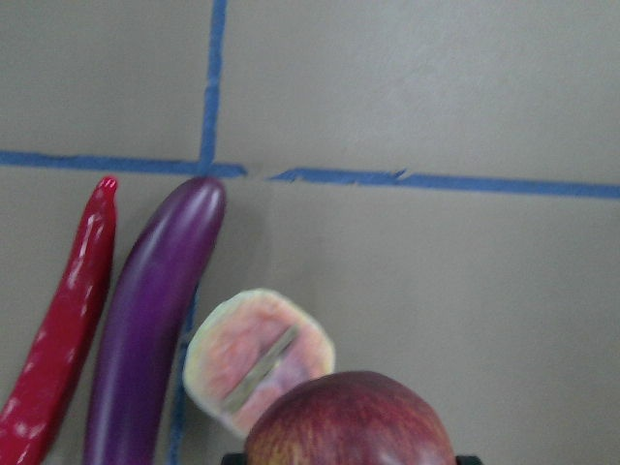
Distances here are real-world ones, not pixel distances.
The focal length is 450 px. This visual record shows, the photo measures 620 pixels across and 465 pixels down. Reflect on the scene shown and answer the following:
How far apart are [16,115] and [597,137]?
15.87 inches

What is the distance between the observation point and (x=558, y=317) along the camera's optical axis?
0.298m

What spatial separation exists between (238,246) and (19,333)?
5.79 inches

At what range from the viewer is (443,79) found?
31.8 centimetres

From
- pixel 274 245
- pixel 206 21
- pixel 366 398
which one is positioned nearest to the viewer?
pixel 366 398

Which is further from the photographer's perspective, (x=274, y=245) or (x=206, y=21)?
(x=206, y=21)

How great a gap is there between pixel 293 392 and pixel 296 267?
131 mm

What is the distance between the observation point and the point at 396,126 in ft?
1.022

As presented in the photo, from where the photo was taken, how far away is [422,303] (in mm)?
295

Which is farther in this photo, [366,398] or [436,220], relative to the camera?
[436,220]

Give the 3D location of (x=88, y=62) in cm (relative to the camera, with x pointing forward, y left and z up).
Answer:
(31.1, 15.5, 11.7)

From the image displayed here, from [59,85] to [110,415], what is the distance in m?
0.220

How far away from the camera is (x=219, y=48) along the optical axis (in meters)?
0.315

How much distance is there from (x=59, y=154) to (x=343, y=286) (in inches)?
8.25

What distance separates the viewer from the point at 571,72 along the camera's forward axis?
32.3 cm

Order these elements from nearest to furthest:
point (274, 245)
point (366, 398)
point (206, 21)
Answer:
point (366, 398)
point (274, 245)
point (206, 21)

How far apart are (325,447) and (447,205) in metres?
0.203

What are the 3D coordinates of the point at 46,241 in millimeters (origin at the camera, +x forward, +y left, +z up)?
(291, 173, -7)

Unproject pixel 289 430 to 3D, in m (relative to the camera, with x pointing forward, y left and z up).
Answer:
(0.152, 0.007, -0.068)

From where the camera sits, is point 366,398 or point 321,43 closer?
point 366,398

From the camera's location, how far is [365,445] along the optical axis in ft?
0.472

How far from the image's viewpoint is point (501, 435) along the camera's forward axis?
0.938 feet

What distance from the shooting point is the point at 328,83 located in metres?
0.314
